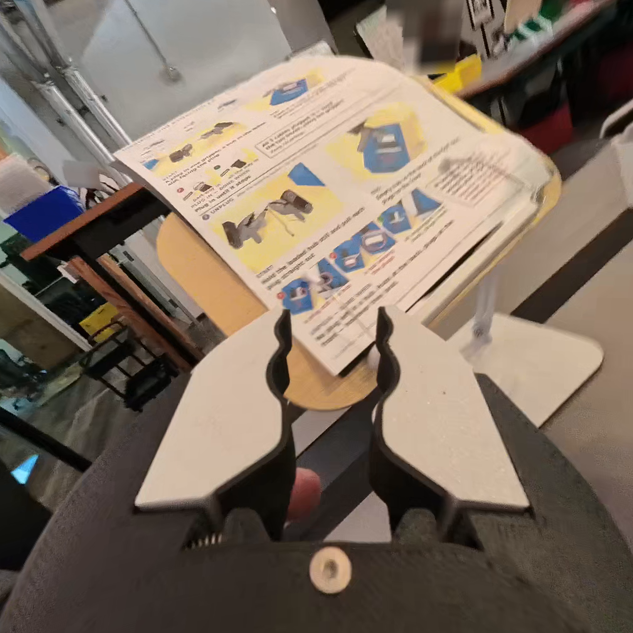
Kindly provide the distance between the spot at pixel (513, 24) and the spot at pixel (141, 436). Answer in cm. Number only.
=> 290.5
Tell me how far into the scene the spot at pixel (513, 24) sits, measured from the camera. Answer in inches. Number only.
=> 80.7
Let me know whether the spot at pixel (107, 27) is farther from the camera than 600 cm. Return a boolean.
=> false
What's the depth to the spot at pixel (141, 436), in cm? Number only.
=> 7.5
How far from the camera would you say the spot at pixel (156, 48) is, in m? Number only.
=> 3.677
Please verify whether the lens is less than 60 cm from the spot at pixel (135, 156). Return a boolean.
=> true
